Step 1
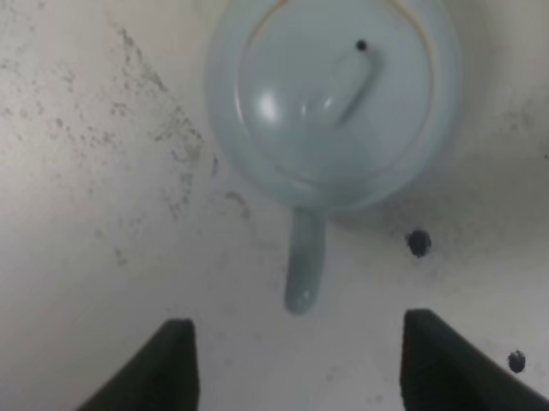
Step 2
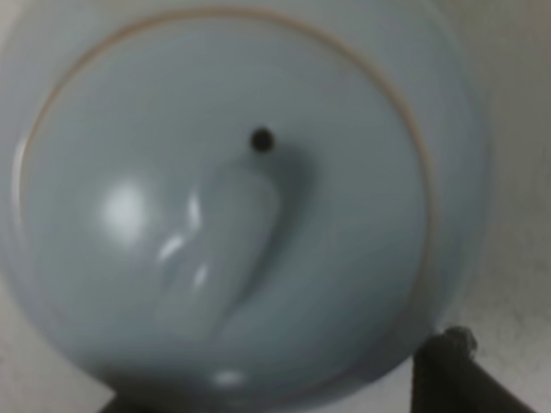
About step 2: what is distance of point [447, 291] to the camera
5.9 inches
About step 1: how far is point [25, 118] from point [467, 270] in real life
7.2 inches
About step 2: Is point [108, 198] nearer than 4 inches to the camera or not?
Yes
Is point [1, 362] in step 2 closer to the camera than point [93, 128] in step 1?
Yes
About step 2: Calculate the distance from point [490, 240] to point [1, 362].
4.8 inches
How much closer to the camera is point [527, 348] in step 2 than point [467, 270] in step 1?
2.1 inches
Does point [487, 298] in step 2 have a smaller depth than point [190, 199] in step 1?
Yes
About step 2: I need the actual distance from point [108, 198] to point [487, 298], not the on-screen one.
4.4 inches
